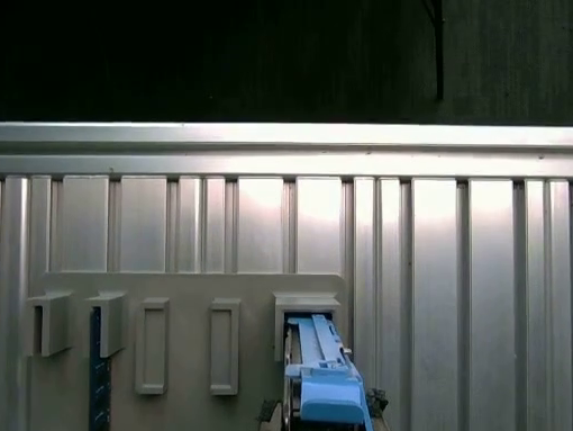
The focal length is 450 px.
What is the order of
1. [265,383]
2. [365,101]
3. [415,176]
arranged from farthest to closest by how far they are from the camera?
1. [365,101]
2. [415,176]
3. [265,383]

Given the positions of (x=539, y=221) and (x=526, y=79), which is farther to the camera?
(x=526, y=79)

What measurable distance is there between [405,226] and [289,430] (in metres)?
0.201

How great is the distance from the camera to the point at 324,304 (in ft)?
0.860

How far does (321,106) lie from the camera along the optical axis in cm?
114.8

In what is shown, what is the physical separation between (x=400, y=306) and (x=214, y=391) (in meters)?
0.135

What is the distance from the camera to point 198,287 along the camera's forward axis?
0.957ft

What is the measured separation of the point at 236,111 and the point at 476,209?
92.2 centimetres

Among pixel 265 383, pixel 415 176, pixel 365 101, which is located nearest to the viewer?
pixel 265 383

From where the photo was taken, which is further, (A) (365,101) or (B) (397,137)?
(A) (365,101)

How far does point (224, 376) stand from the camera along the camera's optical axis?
0.925ft

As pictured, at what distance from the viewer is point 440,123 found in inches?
45.08

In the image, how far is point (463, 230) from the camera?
30.5cm

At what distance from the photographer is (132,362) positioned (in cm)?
28.9

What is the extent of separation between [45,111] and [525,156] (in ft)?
3.872

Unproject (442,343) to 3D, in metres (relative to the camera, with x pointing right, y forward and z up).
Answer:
(0.107, 0.299, -0.088)

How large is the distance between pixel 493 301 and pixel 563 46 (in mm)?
1155

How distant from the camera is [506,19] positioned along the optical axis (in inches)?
45.86

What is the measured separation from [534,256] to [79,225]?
0.313 metres

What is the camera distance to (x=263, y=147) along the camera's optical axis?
1.008 ft

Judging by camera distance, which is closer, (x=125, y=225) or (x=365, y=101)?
(x=125, y=225)

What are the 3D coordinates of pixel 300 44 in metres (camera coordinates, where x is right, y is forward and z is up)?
(0.037, 1.160, 0.441)

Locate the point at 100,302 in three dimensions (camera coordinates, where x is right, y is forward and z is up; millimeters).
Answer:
(-113, 270, -53)
